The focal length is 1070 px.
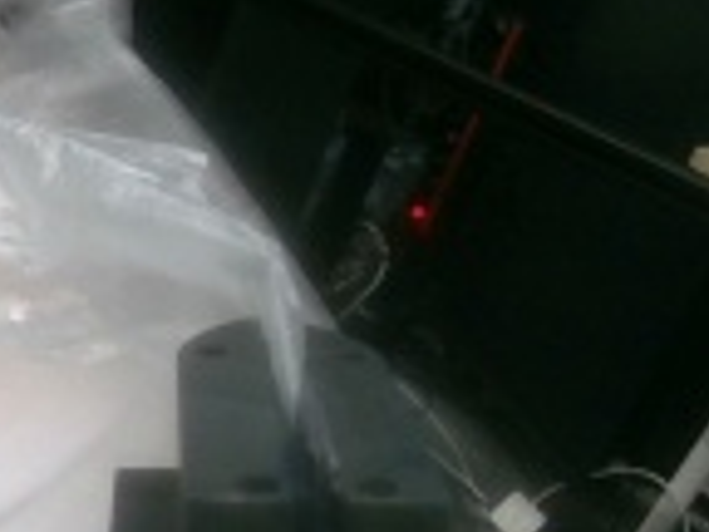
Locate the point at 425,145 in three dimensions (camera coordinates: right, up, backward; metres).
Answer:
(0.124, 0.220, -2.079)

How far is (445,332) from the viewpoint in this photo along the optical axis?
6.935ft

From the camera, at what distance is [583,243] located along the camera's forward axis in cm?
186.7

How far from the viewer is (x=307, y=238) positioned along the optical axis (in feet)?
6.473

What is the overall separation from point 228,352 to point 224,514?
3.2 centimetres

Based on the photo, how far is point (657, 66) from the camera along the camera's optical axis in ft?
6.406

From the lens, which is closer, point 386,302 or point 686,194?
point 686,194

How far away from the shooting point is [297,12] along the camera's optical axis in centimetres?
131.2

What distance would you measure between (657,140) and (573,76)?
0.693ft

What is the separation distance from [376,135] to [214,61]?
0.564 m

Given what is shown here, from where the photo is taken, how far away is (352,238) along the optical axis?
2.037m

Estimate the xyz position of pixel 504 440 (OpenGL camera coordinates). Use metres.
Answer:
(0.262, -0.316, -1.957)

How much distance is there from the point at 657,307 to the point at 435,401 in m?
0.502

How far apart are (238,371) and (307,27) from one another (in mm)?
1247

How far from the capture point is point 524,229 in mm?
1974

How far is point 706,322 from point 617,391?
18.9 centimetres

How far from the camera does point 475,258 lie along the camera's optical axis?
206.4 cm

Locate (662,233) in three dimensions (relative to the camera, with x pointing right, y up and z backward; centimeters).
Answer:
(46.2, 4.3, -174.8)

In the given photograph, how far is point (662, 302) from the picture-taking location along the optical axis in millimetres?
1736
